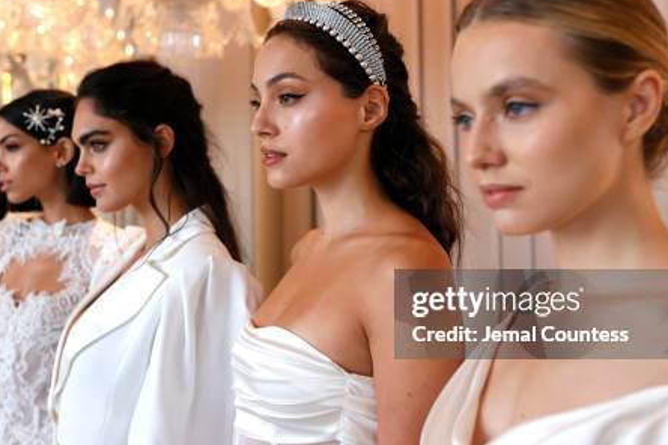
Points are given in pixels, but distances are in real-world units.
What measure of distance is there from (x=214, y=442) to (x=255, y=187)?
2.05 m

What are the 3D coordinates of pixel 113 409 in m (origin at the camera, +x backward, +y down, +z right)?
(-1.90, 0.42, -0.50)

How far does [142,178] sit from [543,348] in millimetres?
1247

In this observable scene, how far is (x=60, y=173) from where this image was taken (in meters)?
2.70

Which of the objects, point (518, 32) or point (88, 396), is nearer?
point (518, 32)

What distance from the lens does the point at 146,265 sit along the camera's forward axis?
195 centimetres

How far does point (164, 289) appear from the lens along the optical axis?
6.07ft

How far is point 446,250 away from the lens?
5.21 feet

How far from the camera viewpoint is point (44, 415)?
2.50 metres

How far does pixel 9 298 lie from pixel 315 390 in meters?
1.56

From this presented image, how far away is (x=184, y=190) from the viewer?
82.0 inches

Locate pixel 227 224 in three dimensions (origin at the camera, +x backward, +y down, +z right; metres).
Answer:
(-2.08, 0.01, -0.26)

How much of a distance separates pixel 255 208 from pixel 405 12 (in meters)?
1.39

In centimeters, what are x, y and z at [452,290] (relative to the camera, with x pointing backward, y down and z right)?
(-135, 11, 19)

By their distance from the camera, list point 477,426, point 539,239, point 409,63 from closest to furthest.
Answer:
point 477,426
point 539,239
point 409,63

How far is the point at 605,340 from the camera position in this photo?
3.14ft

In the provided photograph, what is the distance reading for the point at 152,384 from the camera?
180 cm

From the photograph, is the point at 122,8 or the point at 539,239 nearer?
the point at 539,239

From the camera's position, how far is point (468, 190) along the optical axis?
2475 millimetres

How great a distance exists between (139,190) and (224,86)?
1889 millimetres

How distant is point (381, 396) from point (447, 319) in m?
0.17

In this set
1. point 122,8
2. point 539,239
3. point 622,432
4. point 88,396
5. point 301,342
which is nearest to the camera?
point 622,432

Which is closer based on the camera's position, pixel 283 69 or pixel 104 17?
pixel 283 69
